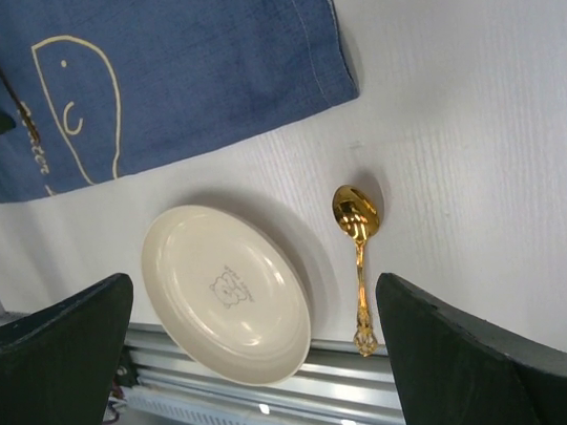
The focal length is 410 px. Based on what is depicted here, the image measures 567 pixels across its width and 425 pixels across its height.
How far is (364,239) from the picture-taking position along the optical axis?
0.317 metres

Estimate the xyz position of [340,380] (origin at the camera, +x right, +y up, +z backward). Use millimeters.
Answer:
(55, -161, -392)

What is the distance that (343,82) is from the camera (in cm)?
27.7

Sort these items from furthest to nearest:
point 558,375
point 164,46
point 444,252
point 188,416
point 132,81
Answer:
1. point 188,416
2. point 132,81
3. point 164,46
4. point 444,252
5. point 558,375

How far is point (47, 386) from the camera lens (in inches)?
3.39

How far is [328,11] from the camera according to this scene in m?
0.267

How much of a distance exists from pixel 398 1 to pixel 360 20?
25 mm

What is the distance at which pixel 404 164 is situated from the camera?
28.8 centimetres

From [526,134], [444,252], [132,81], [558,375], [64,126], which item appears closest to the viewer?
[558,375]

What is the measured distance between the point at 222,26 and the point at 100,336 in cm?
25.9

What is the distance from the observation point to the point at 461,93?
10.07 inches

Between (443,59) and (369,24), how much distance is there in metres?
0.051

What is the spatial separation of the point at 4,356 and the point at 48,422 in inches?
0.99

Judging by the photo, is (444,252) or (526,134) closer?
(526,134)

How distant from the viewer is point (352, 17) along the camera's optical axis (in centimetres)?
26.7

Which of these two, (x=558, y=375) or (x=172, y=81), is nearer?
(x=558, y=375)

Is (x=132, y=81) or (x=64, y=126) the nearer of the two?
(x=132, y=81)

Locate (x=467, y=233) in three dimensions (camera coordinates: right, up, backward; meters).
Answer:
(0.126, -0.015, -0.286)

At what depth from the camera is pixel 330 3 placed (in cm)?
26.6

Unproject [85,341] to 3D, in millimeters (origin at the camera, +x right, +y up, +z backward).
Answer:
(-52, -34, -105)

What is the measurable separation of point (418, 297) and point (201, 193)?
294 millimetres

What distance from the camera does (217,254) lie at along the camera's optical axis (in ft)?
1.303

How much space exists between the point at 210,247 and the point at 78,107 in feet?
0.660
